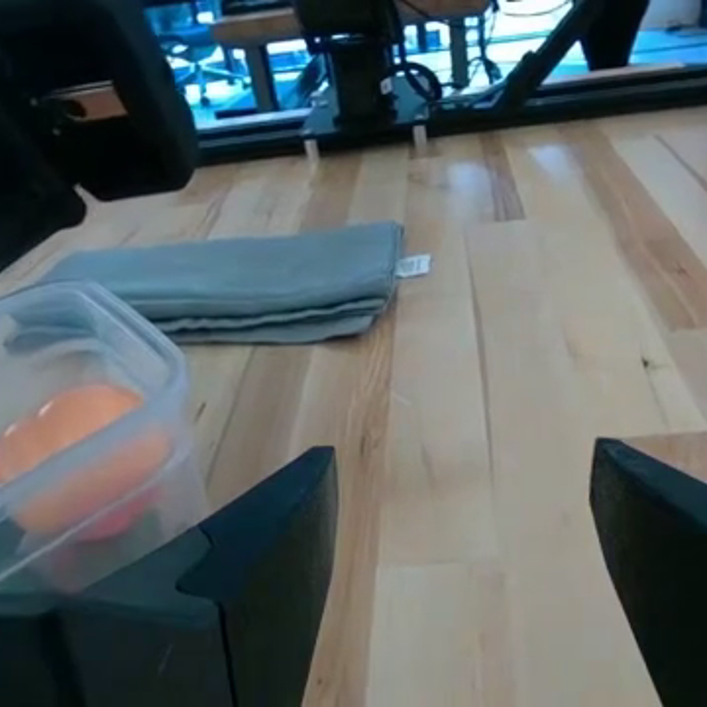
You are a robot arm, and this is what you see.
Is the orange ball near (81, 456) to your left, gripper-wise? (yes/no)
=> yes
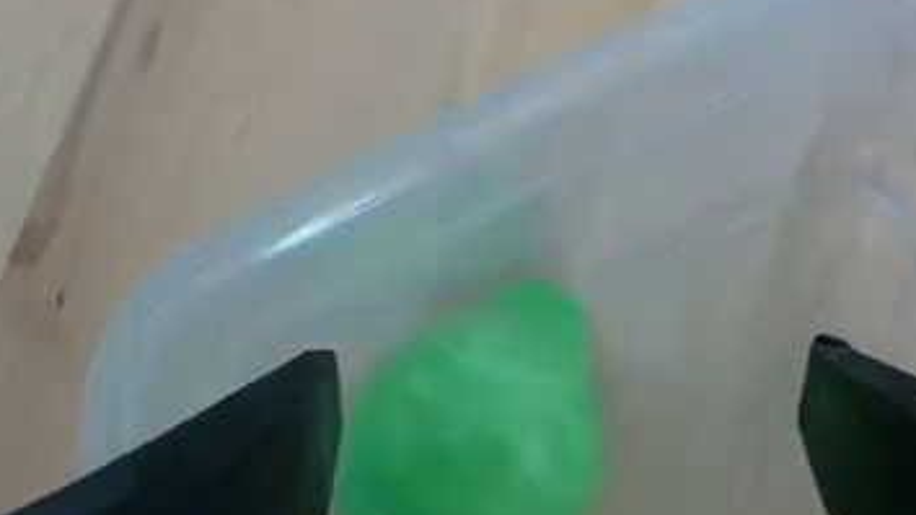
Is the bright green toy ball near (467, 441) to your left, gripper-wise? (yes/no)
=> yes
